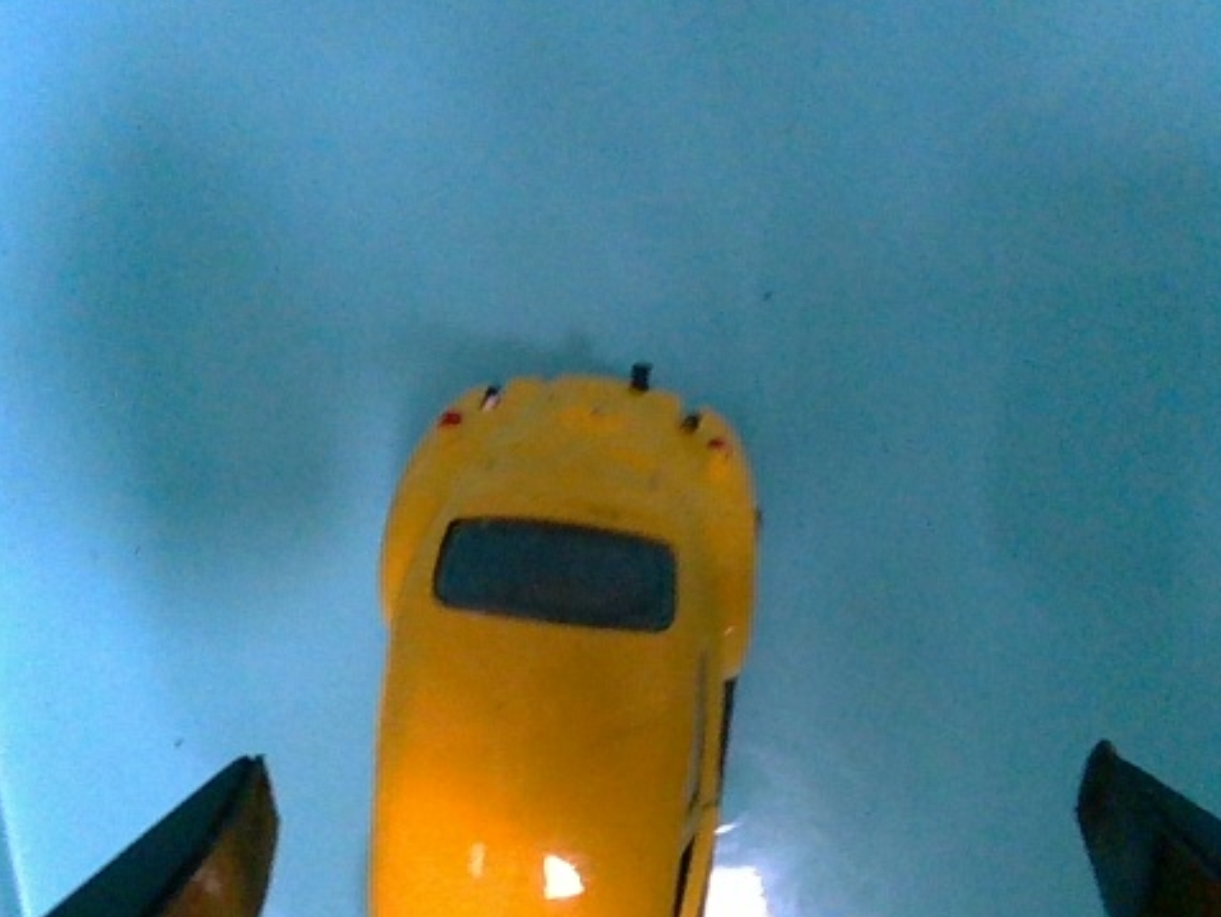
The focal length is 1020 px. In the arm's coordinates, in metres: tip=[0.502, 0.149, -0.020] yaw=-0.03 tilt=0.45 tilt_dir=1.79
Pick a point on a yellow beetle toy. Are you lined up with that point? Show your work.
Yellow beetle toy: at (558, 742)
Going straight down, the gripper lands at: (658, 765)
Offset right in the image ≈ -0.009 m
Offset up in the image ≈ 0.004 m
Image right, in the arm's axes = (cos(yaw), sin(yaw)) = (cos(-0.03), sin(-0.03)) = (1.000, -0.030)
Image up, in the arm's axes = (-sin(yaw), cos(yaw)) = (0.030, 1.000)
Move = offset right · image right + offset up · image up = -0.009 · (1.000, -0.030) + 0.004 · (0.030, 1.000) = (-0.009, 0.004) m
Target = tip + move = (0.502, 0.149) + (-0.009, 0.004) = (0.493, 0.153) m
Distance to move = √((-0.009)² + 0.004²) = 0.010 m
Lined up (within 0.02 m)? 0.010 < 0.02, so yes
